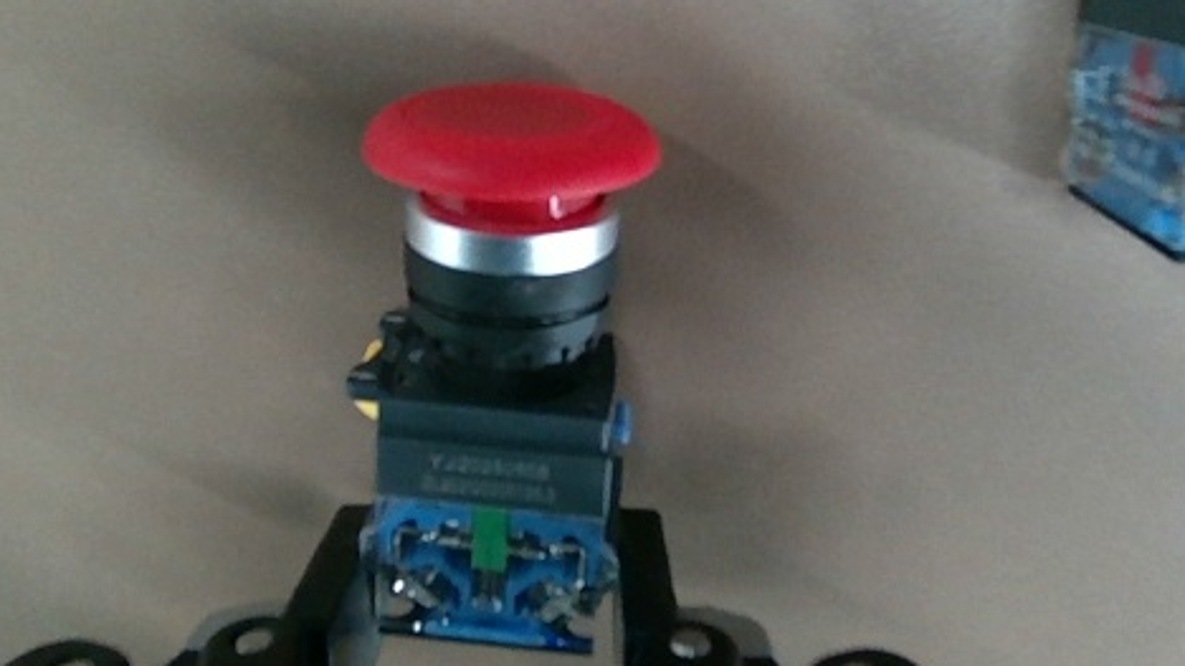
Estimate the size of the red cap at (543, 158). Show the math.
True span: about 3.8 cm
Endpoints: (365, 158), (659, 158)
Span in the image = 659 - 365 = 294 px
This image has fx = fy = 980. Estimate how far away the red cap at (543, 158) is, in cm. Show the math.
Depth = focal length * true span / span in the image = 980 * 3.8 / 294 = 12.7 cm
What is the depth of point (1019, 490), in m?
0.16
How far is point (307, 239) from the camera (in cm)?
15.7
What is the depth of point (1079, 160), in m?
0.14
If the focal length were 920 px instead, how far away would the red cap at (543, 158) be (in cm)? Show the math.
Depth = focal length * true span / span in the image = 920 * 3.8 / 294 = 11.9 cm
